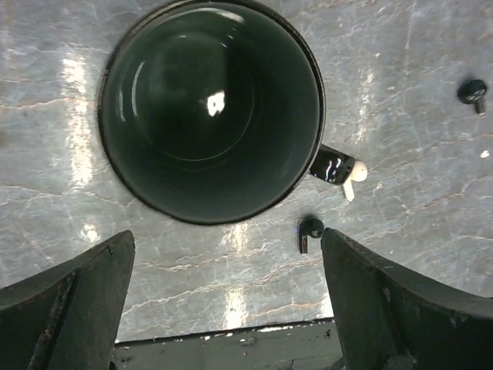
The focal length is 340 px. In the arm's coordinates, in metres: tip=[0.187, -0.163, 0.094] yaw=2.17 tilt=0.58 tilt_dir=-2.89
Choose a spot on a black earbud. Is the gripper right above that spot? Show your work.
Black earbud: at (310, 226)
Spot straight below the gripper: (199, 180)
Gap right in the image ~ 0.083 m
Gap up in the image ~ -0.042 m
Image right, in the arm's axes = (cos(yaw), sin(yaw)) = (cos(2.17), sin(2.17)) = (-0.564, 0.826)
Image up, in the arm's axes = (-sin(yaw), cos(yaw)) = (-0.826, -0.564)
Move = gap right * image right + gap up * image up = 0.083 * (-0.564, 0.826) + (-0.042) * (-0.826, -0.564) = (-0.012, 0.092) m
Goal = tip + move = (0.187, -0.163) + (-0.012, 0.092) = (0.175, -0.071) m
Distance to move = sqrt((-0.012)**2 + 0.092**2) = 0.093 m
Lined up (within 0.02 m)? 0.093 >= 0.02, so no
